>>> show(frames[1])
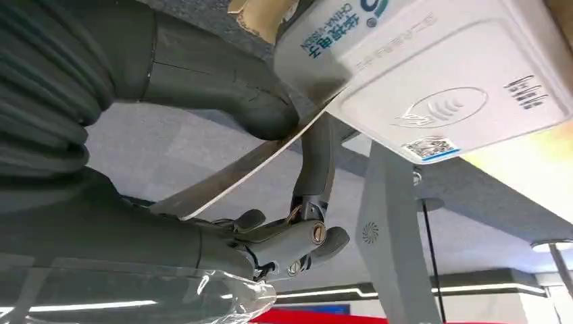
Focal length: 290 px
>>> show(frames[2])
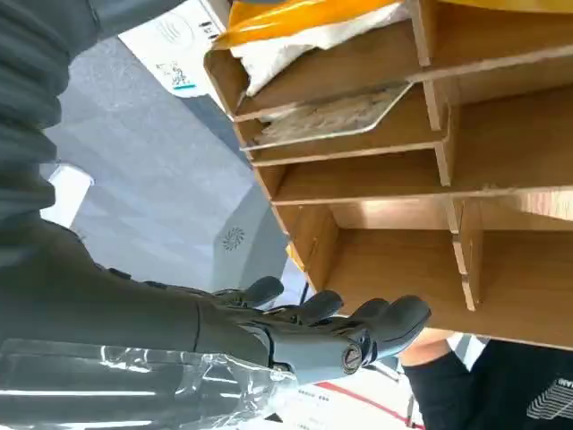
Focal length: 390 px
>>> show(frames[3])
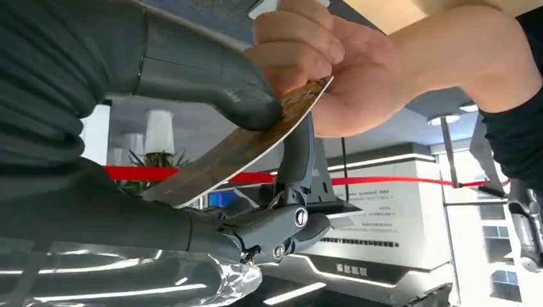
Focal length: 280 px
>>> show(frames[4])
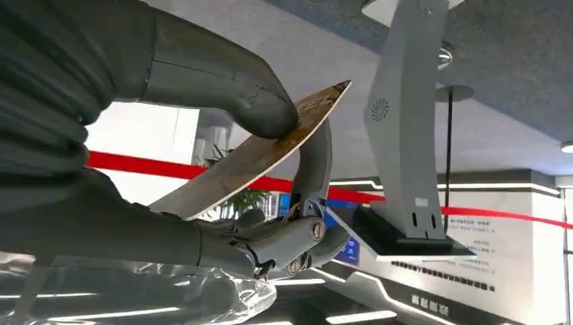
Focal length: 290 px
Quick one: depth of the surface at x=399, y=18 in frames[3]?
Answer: 0.39 m
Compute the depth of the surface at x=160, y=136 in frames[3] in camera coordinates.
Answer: 2.69 m
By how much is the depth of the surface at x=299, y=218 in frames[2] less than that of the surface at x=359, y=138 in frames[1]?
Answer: 1.16 m
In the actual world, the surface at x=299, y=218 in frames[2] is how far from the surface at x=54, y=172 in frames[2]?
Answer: 2.97 m
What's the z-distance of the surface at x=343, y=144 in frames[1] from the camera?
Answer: 1.47 m
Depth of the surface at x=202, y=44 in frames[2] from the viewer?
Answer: 0.24 m
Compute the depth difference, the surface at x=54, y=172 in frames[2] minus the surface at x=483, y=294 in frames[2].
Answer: 2.53 m
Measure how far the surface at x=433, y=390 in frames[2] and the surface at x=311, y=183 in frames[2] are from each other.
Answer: 0.59 m
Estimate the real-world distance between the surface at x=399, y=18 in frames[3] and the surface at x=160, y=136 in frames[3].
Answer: 2.63 m
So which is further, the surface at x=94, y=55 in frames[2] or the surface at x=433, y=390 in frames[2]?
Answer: the surface at x=94, y=55 in frames[2]
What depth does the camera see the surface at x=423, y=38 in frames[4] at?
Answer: 1.11 m
